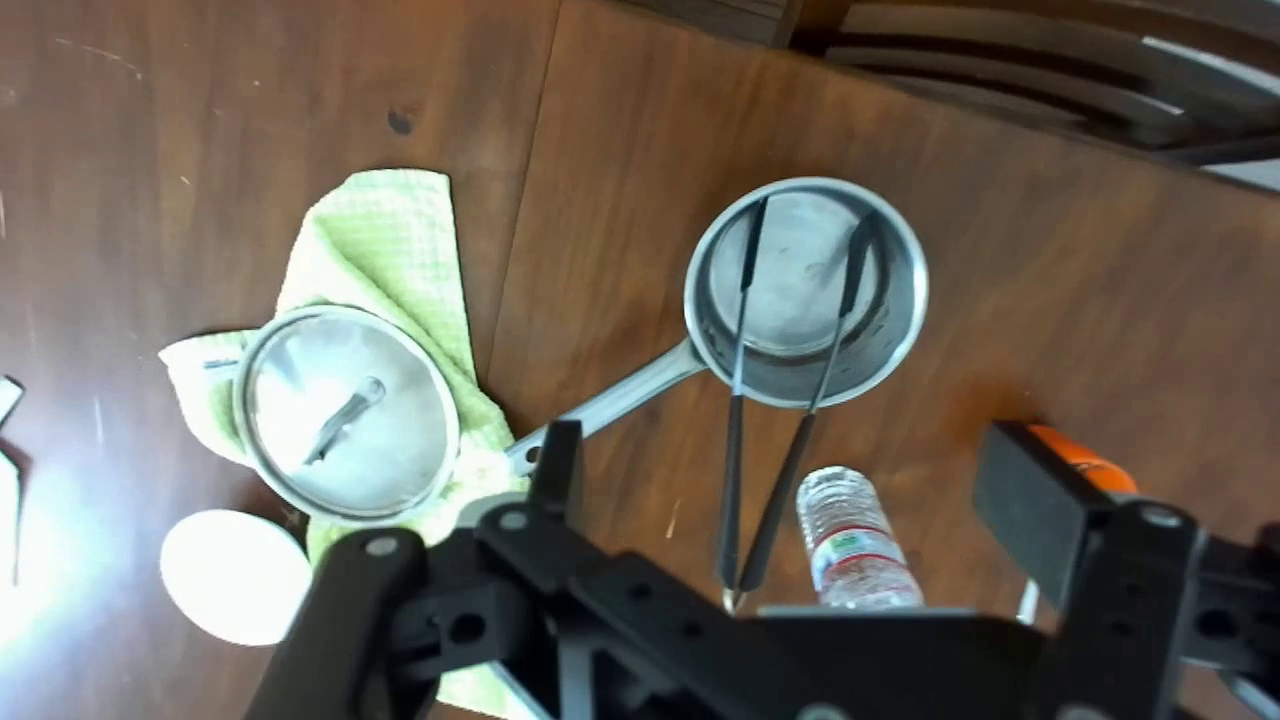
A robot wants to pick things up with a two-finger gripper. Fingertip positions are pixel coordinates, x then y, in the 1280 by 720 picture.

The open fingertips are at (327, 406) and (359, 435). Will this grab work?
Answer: Yes

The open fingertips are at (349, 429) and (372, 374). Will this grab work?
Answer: No

